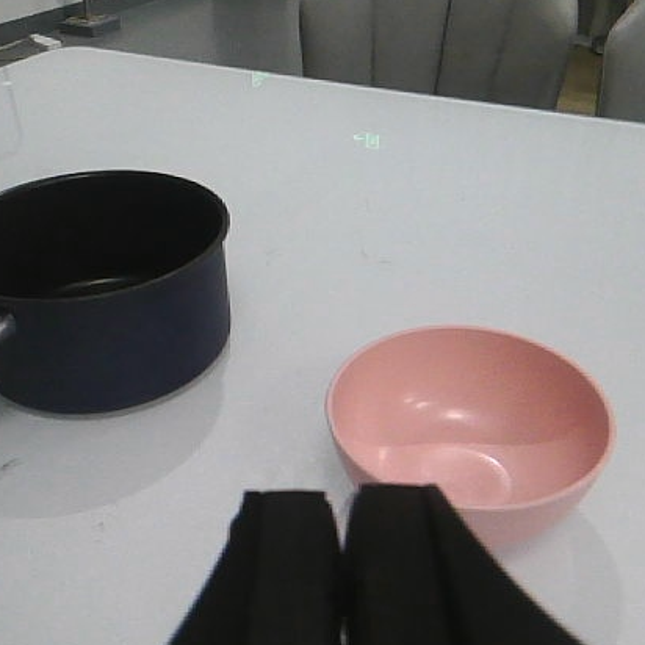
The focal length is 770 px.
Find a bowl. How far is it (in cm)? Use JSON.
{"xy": [476, 412], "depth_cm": 42.4}
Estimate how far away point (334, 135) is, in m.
0.82
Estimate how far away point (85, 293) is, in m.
0.55
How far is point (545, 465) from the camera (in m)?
0.39
